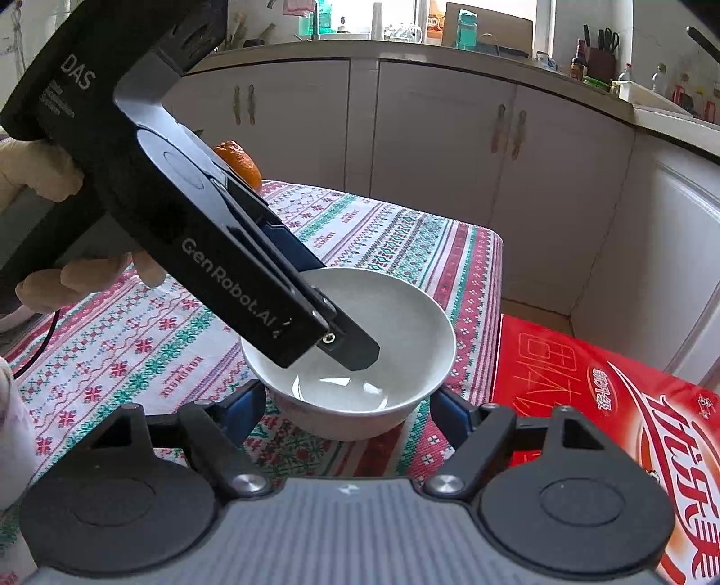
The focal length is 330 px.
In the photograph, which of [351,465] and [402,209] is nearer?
[351,465]

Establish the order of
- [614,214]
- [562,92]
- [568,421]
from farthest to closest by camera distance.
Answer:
[614,214], [562,92], [568,421]

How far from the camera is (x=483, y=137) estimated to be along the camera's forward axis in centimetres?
78.3

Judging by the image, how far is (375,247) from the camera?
34.9 cm

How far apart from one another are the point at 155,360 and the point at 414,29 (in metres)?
1.10

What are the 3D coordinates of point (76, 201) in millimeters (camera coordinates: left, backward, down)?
(96, -85, -38)

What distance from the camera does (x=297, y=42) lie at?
0.75 meters

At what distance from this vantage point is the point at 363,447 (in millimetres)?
174

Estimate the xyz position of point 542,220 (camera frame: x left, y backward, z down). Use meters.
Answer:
(-0.573, -0.847, -0.262)

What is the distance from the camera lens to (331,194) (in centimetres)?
46.6

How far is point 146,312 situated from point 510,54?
137.4 centimetres

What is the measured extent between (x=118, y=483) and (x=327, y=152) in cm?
106.5

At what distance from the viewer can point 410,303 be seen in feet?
0.60

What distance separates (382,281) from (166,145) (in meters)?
0.14

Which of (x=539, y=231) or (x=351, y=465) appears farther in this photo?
(x=539, y=231)

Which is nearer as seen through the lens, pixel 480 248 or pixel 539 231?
pixel 480 248

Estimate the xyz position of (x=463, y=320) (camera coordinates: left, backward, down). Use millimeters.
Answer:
(-94, -263, 9)

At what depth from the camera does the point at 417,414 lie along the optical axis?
193mm

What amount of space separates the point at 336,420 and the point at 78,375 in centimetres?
21.4

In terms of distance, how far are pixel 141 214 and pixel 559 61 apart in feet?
4.84

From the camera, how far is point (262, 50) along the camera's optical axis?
0.79 metres

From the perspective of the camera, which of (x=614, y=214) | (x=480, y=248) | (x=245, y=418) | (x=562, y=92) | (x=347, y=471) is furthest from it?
(x=614, y=214)

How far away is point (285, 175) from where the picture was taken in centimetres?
107.0
